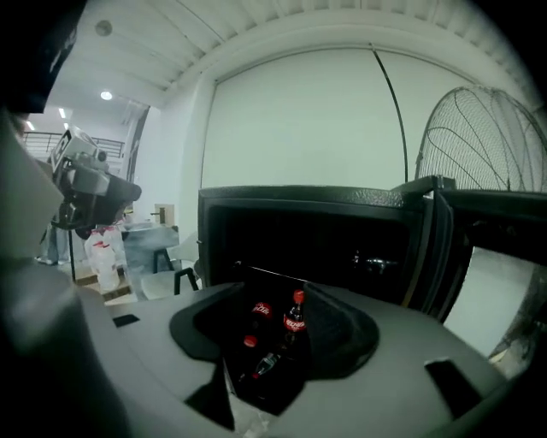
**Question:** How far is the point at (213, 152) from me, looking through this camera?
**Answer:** It's 1116mm away.

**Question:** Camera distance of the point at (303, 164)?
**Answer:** The camera is 810mm from the point at (303, 164).

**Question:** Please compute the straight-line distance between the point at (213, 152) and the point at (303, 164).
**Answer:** Around 901mm.

